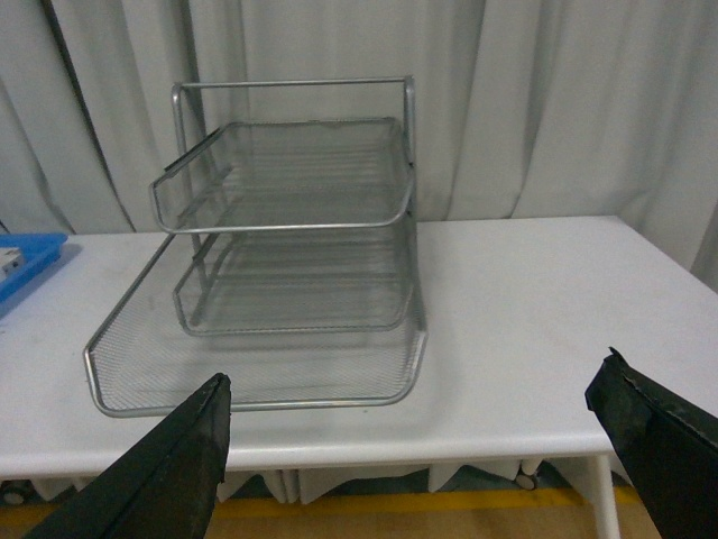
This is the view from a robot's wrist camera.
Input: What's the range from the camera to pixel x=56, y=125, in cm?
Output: 64.9 cm
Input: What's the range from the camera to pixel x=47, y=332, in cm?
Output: 54.8 cm
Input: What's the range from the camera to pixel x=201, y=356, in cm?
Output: 49.8 cm
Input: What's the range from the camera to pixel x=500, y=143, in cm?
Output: 70.9 cm
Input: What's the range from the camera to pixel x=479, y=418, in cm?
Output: 42.6 cm
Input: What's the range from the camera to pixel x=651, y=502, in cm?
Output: 8.4 cm
